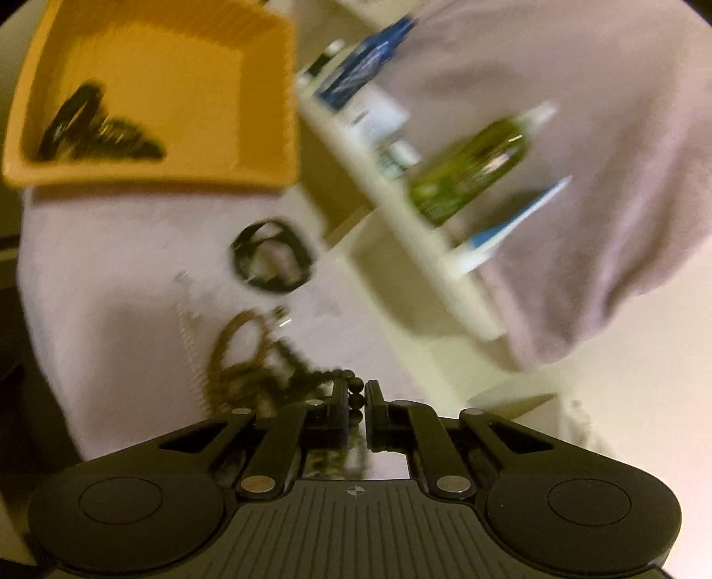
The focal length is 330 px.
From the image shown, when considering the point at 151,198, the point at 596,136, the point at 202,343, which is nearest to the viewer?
the point at 202,343

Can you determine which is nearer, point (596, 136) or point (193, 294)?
point (193, 294)

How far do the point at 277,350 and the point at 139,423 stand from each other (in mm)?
109

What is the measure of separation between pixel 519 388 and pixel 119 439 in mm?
401

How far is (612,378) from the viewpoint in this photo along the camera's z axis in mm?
301

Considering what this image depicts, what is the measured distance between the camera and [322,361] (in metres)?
0.250

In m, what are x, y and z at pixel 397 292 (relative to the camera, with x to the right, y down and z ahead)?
(0.051, -0.018, 0.396)

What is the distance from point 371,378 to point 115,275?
21.3 centimetres

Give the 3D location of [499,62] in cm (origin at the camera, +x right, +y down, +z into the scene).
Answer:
(15.7, -26.7, 26.3)

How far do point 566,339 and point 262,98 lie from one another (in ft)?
1.333

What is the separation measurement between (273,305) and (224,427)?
0.570 ft

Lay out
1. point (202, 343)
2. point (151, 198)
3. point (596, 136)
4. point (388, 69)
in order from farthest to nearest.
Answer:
point (388, 69) > point (596, 136) > point (151, 198) > point (202, 343)

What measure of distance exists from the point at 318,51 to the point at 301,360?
0.443m

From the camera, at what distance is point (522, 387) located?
0.363m

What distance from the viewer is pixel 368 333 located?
1.023ft

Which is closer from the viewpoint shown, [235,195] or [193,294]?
[193,294]

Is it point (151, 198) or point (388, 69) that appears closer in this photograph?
point (151, 198)

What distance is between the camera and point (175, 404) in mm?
152

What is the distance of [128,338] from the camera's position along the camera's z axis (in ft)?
0.493

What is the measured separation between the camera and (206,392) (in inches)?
6.66

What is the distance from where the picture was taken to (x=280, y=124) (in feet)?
0.971

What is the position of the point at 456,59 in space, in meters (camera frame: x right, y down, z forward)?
(0.115, -0.281, 0.285)

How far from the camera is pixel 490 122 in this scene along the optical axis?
28.9 cm
